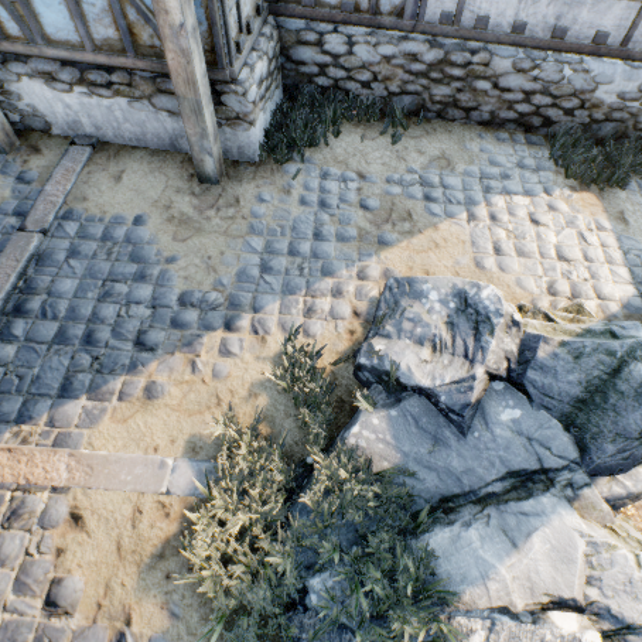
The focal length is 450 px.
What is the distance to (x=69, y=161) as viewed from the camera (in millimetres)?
5411

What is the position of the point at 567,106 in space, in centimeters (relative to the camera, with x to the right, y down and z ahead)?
(320, -278, 566)

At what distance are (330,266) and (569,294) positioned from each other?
251 cm

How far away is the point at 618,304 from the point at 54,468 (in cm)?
540

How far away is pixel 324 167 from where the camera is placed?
5.57 meters

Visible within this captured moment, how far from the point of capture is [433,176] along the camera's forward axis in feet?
18.2

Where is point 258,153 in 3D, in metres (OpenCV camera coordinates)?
(-0.77, -2.07, 5.52)

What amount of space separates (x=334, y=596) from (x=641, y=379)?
286 centimetres

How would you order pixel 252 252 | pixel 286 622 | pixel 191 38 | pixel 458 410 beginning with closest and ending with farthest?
1. pixel 286 622
2. pixel 458 410
3. pixel 191 38
4. pixel 252 252

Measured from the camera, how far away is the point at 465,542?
10.5 feet

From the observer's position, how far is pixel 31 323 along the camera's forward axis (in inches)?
170

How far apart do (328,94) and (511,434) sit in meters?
4.94

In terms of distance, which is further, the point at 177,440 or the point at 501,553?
the point at 177,440

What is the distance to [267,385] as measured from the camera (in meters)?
4.04

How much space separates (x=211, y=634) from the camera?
300cm

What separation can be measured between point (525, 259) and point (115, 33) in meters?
4.87

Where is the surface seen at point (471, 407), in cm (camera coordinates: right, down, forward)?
(116, 66, 345)

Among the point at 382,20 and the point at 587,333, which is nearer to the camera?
the point at 587,333

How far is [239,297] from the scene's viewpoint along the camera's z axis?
452 centimetres

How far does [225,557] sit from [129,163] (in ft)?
14.9

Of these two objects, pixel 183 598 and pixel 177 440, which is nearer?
pixel 183 598

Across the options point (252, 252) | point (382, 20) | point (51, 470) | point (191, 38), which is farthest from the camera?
point (382, 20)

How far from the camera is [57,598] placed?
3.20 metres
